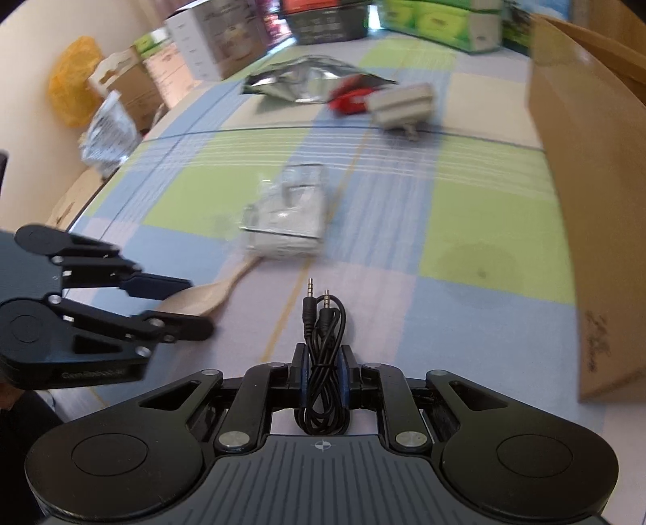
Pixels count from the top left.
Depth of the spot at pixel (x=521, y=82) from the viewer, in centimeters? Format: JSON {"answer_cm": 28.8}
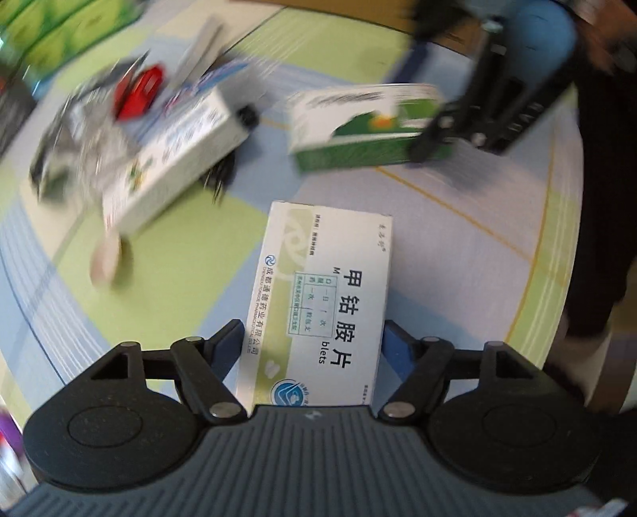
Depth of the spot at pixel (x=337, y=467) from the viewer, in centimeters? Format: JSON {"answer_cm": 4.4}
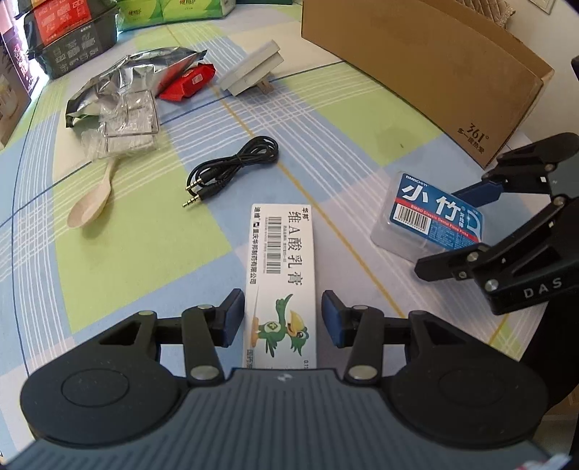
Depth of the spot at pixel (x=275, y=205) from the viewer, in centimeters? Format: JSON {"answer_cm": 16.9}
